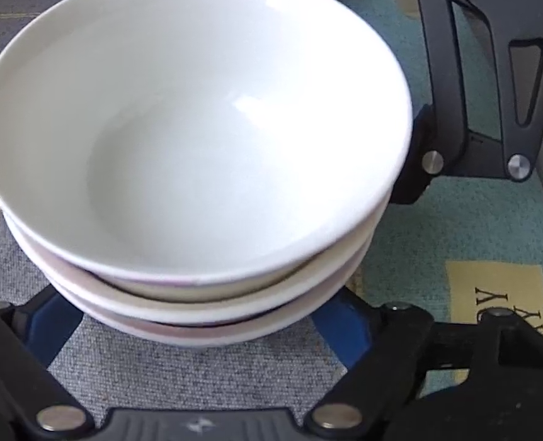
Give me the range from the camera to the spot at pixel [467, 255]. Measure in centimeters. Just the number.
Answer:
19.8
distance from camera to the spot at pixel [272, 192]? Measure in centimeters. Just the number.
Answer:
14.1
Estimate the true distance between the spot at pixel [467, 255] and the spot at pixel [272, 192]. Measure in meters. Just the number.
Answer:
0.107
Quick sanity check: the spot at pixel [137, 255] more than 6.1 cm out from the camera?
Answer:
Yes
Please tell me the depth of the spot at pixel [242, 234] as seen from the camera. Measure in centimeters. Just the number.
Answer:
13.3
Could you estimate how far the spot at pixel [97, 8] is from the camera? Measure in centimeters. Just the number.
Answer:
12.6
